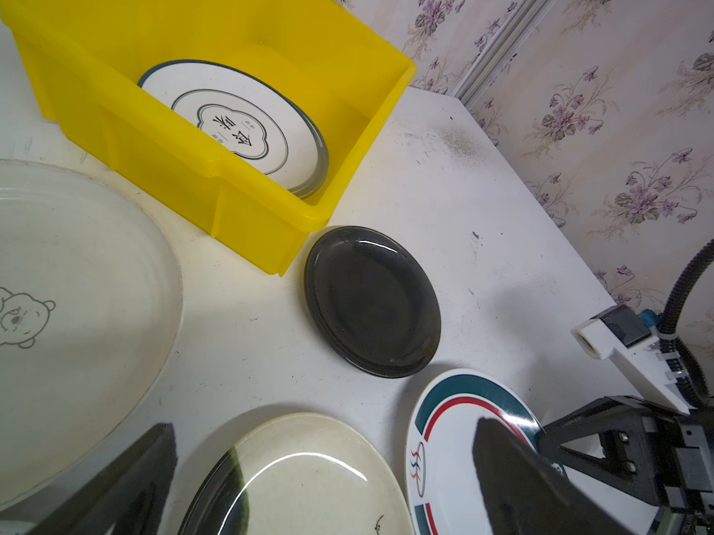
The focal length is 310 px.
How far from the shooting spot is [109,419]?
172mm

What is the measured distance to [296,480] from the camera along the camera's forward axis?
0.209 metres

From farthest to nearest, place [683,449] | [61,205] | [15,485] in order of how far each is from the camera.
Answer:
1. [683,449]
2. [61,205]
3. [15,485]

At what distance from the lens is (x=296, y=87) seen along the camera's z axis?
17.45 inches

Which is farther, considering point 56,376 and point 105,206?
point 105,206

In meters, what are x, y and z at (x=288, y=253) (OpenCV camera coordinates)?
(-0.056, -0.010, 0.240)

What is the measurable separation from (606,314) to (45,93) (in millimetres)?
502

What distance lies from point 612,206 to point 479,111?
357mm

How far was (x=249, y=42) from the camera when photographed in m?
0.432

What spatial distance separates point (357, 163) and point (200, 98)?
0.190 meters

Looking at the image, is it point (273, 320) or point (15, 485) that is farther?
point (273, 320)

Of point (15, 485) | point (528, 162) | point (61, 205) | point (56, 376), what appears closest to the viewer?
point (15, 485)

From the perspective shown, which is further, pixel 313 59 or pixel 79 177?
pixel 313 59

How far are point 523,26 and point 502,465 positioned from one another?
86.6cm

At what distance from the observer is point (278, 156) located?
32.5 cm

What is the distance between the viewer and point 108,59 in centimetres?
24.3

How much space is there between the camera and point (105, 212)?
8.52 inches

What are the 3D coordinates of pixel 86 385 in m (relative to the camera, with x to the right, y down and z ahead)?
(-0.167, 0.068, 0.175)

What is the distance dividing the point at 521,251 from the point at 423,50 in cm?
44.7

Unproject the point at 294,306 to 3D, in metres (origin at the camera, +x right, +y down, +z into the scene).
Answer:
(-0.057, 0.032, 0.274)

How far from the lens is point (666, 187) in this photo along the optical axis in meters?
0.595

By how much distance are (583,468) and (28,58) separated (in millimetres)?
532

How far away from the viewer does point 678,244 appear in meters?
0.596
